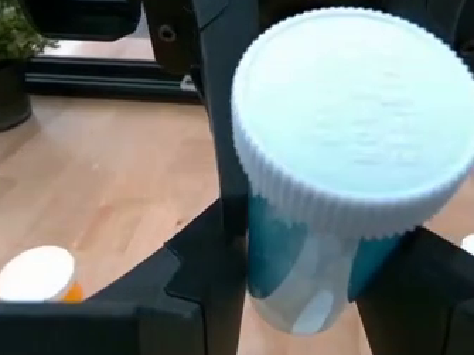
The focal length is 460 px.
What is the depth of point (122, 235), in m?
0.388
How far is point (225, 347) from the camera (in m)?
0.077
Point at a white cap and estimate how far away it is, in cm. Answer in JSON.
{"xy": [358, 111], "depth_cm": 4.7}
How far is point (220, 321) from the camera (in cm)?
7.1
